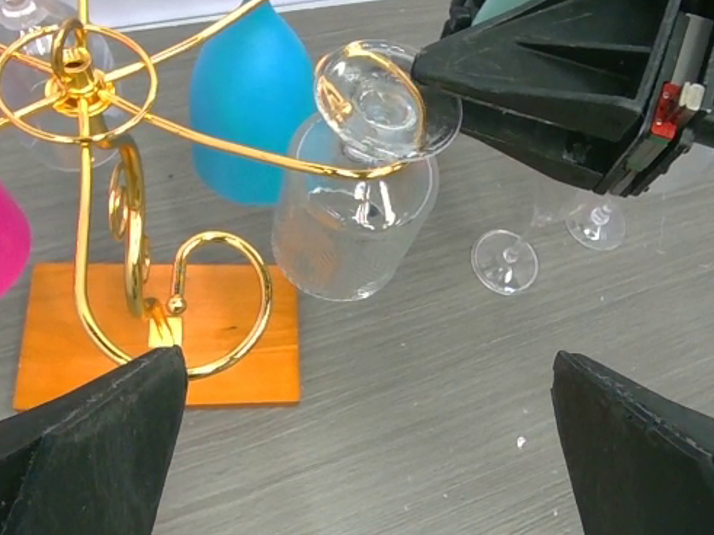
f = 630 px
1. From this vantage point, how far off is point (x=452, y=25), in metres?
0.467m.
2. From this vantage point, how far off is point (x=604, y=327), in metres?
0.591m.
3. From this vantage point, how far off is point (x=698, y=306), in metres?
0.620m.
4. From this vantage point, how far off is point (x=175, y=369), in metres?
0.143m.
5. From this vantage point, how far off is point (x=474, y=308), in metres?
0.580m.
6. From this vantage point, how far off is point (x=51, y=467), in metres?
0.090m.
